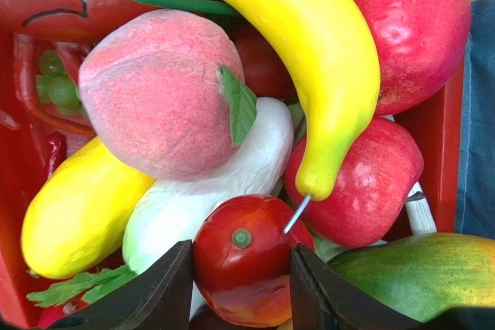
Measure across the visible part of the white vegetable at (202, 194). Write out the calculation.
Actual size ≈ 12.1 cm
Edge pixels: (124, 259), (292, 122)
Size in pixels = sqrt((292 - 124)^2 + (259 - 122)^2) = 217 px
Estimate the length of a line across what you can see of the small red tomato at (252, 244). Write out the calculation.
Actual size ≈ 5.4 cm
Edge pixels: (228, 321), (269, 195)
Size in pixels = sqrt((269 - 228)^2 + (321 - 195)^2) = 133 px
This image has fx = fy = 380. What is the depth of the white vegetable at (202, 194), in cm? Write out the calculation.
Depth = focal length * actual size / size in pixels = 380 * 12.1 / 217 = 21.2 cm
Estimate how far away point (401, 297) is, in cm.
19.6
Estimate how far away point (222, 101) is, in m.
0.155
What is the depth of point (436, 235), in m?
0.221
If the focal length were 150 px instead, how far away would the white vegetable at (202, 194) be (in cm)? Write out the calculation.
Depth = focal length * actual size / size in pixels = 150 * 12.1 / 217 = 8.4 cm
